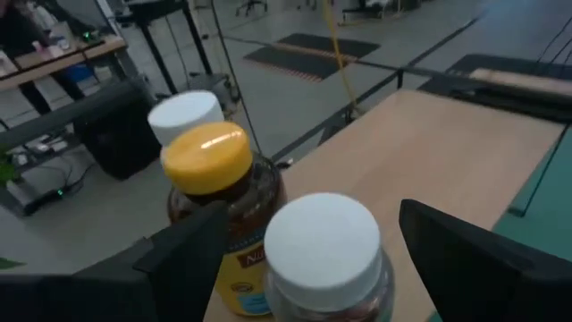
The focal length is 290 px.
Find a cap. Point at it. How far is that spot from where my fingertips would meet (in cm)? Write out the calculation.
Where the fingertips would meet: at (315, 214), depth ≈ 11.0 cm
Cap: at (323, 238), depth ≈ 11.7 cm
Ahead = object depth - fingertip depth = 11.7 - 11.0 = 0.7 cm
Right of the fingertips ≈ 0.4 cm
Down from the fingertips ≈ 1.1 cm
Distance = √(ahead² + right² + down²) = √(0.7² + 0.4² + 1.1²) = 1.4 cm
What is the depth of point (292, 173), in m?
0.325
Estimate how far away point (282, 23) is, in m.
4.459
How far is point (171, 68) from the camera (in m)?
3.357
